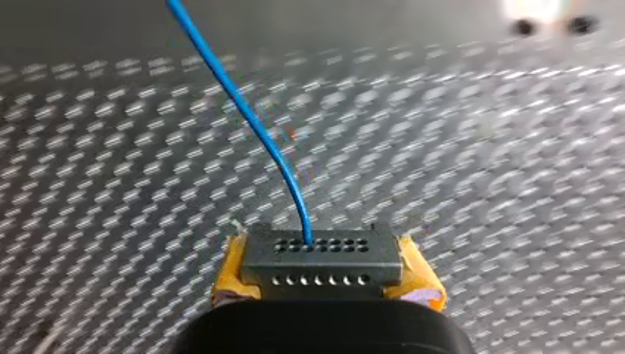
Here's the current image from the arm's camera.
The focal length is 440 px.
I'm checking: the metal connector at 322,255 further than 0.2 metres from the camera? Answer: no
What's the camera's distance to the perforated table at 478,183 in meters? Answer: 0.281 metres
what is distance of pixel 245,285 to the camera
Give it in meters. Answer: 0.123 metres
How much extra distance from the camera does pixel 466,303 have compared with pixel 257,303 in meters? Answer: 0.234 metres
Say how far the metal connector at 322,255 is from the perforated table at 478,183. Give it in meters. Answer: 0.188 metres
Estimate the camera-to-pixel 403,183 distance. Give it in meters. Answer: 0.284 metres
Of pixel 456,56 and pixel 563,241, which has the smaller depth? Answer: pixel 456,56
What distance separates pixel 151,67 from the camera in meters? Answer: 0.262 metres
